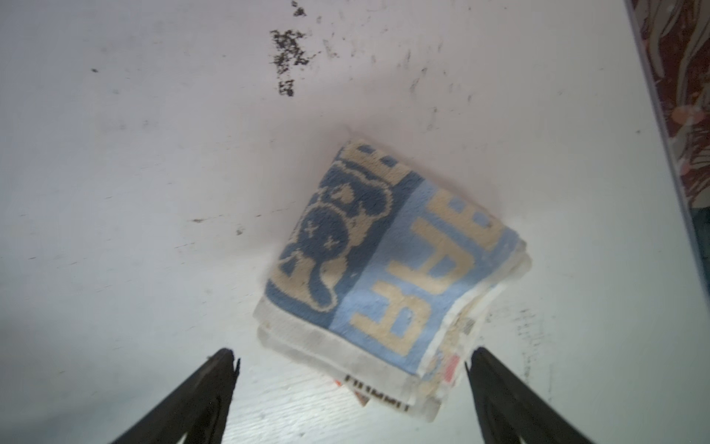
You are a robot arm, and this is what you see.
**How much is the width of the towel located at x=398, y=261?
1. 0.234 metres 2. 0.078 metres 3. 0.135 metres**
3

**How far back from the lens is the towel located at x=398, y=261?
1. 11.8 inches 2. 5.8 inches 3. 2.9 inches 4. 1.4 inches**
2

